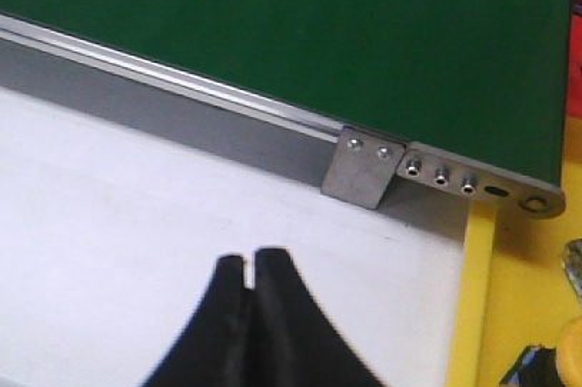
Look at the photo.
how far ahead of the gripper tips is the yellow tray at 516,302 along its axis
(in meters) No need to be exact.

0.22 m

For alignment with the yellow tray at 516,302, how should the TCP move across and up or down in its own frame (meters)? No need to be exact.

right by 0.14 m, then down by 0.16 m

